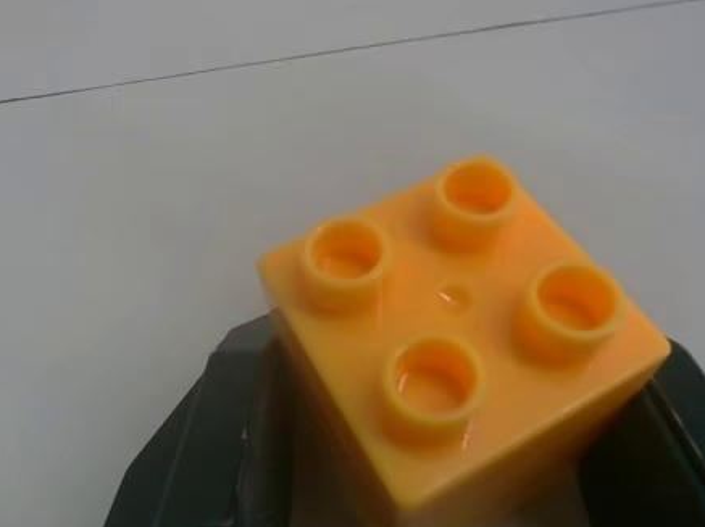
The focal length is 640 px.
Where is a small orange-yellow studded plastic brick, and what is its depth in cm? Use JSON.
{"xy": [465, 350], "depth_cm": 6.6}
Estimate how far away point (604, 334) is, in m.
0.066
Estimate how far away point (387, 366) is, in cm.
6.6
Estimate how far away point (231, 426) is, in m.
0.069
